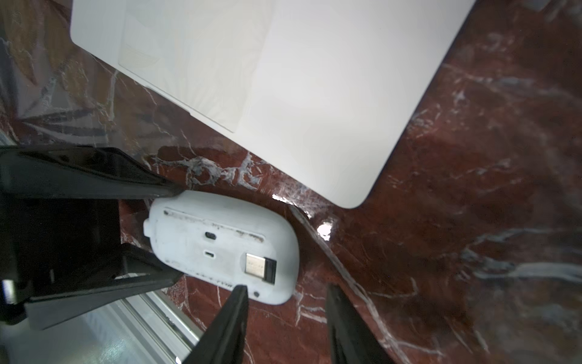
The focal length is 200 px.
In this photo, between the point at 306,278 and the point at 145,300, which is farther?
the point at 145,300

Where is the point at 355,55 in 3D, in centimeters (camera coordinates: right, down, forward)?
(3.3, -5.4, 9.6)

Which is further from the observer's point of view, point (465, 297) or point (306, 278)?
point (306, 278)

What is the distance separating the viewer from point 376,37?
9.2 cm

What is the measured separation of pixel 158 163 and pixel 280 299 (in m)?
0.147

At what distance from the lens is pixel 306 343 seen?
0.135m

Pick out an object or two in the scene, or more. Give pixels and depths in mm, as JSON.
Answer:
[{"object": "receiver", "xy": [260, 268], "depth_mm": 115}]

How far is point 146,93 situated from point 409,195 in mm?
212

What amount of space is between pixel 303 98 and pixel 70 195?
139 millimetres

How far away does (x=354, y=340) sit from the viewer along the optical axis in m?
0.064

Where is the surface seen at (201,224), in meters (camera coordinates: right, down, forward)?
(-0.052, 0.026, 0.126)

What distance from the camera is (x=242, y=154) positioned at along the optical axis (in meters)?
0.140

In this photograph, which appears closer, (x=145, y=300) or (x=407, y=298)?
(x=407, y=298)

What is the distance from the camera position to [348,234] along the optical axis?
0.116m

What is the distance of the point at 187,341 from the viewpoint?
189 millimetres

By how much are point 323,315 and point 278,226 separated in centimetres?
6.2

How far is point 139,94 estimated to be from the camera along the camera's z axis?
18.0 cm

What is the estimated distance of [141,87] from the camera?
0.178 metres
